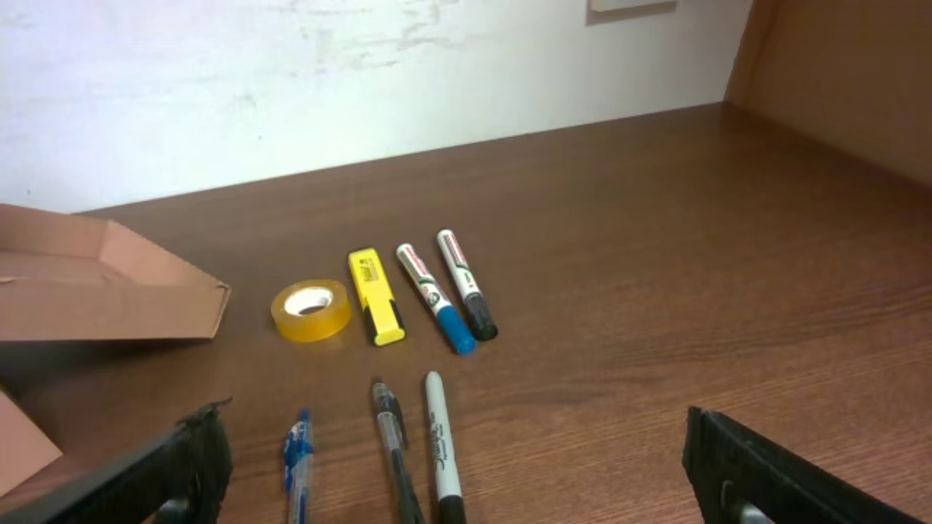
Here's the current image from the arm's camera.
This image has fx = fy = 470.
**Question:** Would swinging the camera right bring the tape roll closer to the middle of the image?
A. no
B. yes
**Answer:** A.

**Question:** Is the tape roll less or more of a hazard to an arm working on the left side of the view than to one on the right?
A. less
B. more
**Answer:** B.

